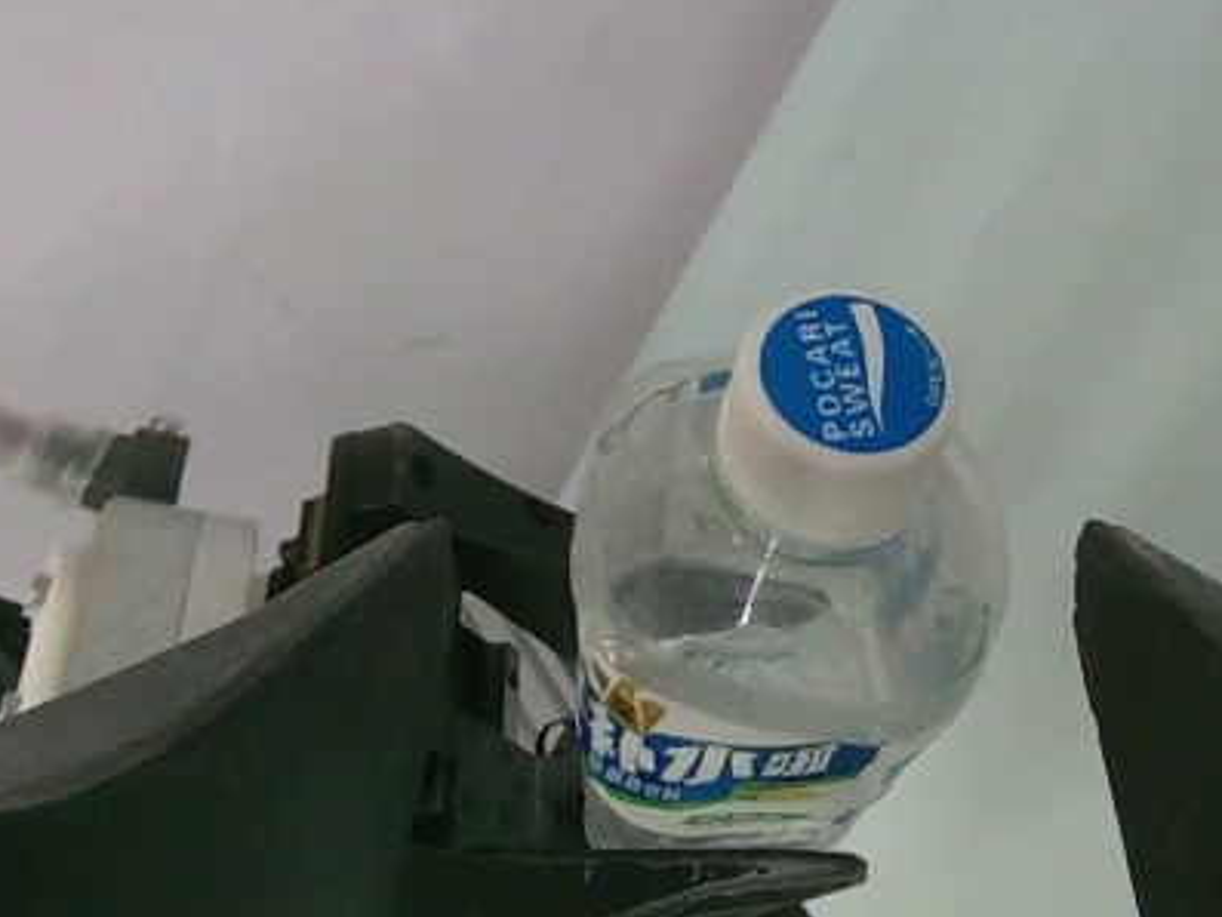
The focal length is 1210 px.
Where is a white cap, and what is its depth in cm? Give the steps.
Location: (835, 423)
Opposite edges: (797, 536), (876, 299)
Size in pixels = √((876 − 797)² + (536 − 299)²) = 250 px
Actual size ≈ 3.5 cm
Depth = focal length × actual size ÷ size in pixels = 1210 × 3.5 ÷ 250 = 16.9 cm
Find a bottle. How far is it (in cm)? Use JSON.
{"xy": [789, 543], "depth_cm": 17.3}
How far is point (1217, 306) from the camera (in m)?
0.487
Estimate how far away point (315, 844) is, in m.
0.106
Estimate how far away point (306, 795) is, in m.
0.104
